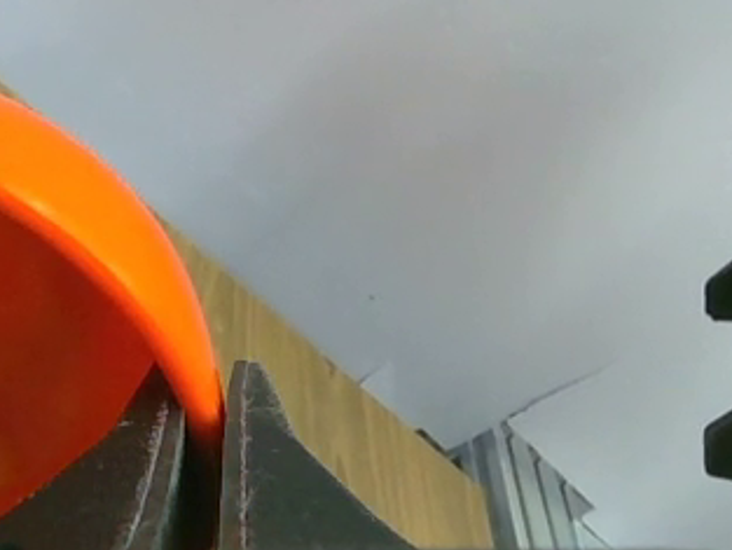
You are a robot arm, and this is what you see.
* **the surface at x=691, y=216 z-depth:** 48.4 cm
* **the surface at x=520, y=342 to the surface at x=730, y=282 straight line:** 24.4 cm
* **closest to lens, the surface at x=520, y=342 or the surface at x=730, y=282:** the surface at x=730, y=282
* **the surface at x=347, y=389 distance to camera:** 45.0 cm
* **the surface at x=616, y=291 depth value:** 51.3 cm
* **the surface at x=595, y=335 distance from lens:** 53.1 cm
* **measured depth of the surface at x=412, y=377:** 55.2 cm
